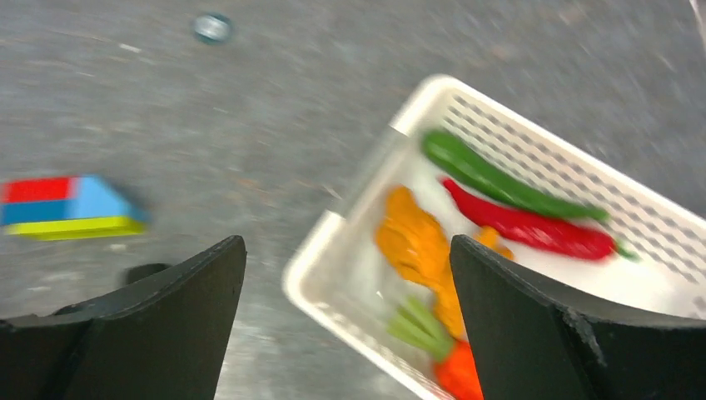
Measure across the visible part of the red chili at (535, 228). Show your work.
Physical size ≈ 13.6 cm
Edge pixels: (453, 200), (610, 254)
Size in the image = √((610 - 453)² + (254 - 200)²) = 166 px
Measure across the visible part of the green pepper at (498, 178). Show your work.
Physical size ≈ 14.7 cm
Edge pixels: (422, 141), (577, 218)
Size in the image = √((577 - 422)² + (218 - 141)²) = 173 px
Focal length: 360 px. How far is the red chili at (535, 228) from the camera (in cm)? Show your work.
Depth = focal length · physical size / size in the image = 360 · 13.6 / 166 = 29.5 cm
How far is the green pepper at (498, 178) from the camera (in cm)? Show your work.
Depth = focal length · physical size / size in the image = 360 · 14.7 / 173 = 30.6 cm
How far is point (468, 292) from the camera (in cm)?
12.7
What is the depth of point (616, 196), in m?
0.273
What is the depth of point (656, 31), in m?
0.401
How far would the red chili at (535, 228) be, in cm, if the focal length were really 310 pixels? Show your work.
Depth = focal length · physical size / size in the image = 310 · 13.6 / 166 = 25.4 cm
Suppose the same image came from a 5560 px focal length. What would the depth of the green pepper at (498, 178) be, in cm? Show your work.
Depth = focal length · physical size / size in the image = 5560 · 14.7 / 173 = 472.4 cm
